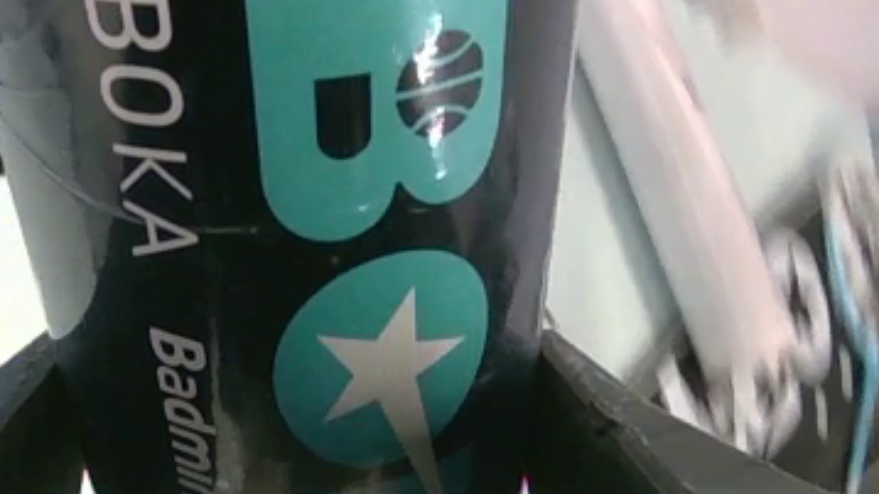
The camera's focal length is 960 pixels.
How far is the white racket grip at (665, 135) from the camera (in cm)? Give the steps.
True size ≈ 5.8 cm
Endpoints: (619, 154), (703, 120)
Apparent size = √((703 - 619)² + (154 - 120)²) = 91 px
Distance from the camera = focal length · true size / apparent size = 960 · 5.8 / 91 = 61.2 cm
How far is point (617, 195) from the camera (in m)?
0.671
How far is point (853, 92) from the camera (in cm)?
93.5
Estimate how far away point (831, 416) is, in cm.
74.4
